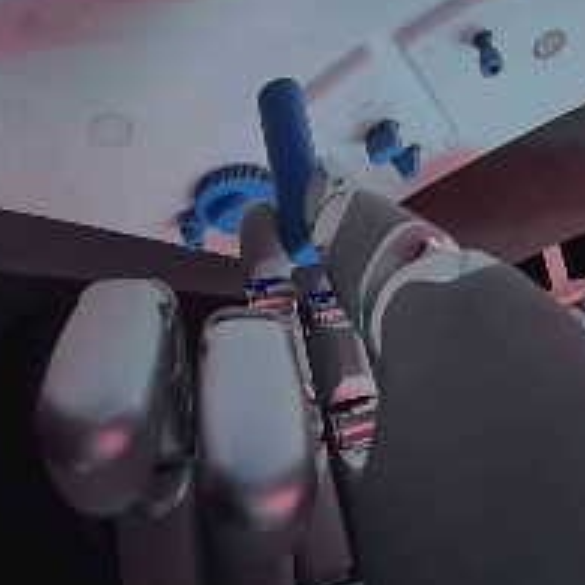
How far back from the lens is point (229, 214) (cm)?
Depth: 29.1 cm.

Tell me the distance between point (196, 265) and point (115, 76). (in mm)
Roughly 229 mm.

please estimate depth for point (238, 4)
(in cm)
17.2 cm or so.

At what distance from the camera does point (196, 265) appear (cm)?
Looks like 41.1 cm.

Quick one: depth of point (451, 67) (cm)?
Maybe 21.5 cm.

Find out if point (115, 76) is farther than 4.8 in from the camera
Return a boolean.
true

